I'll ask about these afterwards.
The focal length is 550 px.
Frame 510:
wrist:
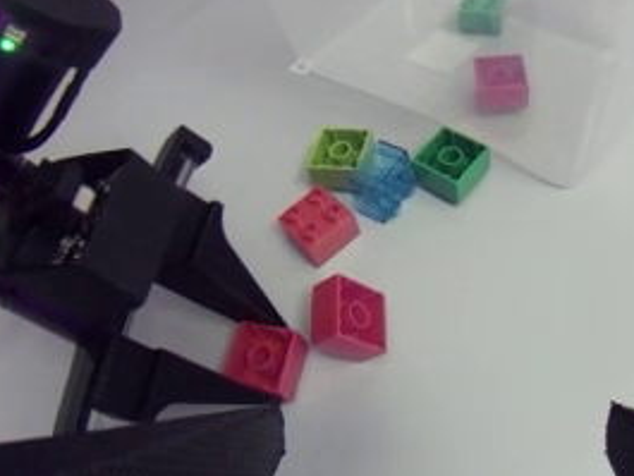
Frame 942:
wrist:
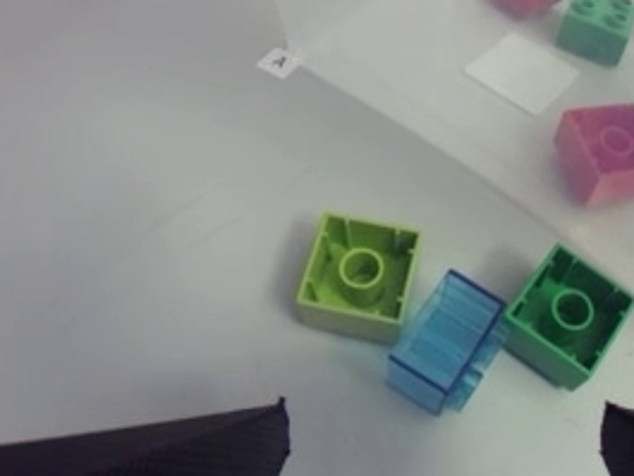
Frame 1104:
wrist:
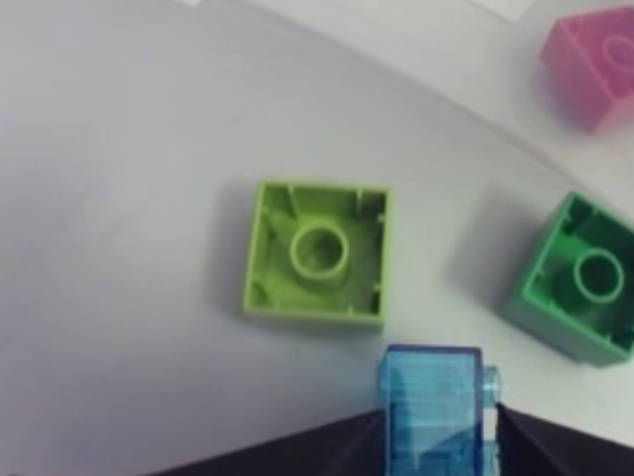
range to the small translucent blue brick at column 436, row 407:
0.101 metres.
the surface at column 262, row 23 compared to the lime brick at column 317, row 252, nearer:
The lime brick at column 317, row 252.
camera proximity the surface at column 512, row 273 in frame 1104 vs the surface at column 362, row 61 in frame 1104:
The surface at column 512, row 273 in frame 1104.
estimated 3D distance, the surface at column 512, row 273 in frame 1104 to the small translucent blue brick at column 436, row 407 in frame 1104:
0.054 metres.
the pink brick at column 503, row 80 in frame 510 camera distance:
0.249 metres.
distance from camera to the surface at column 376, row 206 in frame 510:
0.292 metres.
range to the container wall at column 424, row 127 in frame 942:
0.211 metres.
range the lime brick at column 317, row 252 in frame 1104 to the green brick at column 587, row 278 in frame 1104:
0.067 metres.
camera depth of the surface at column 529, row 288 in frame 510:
0.257 metres.
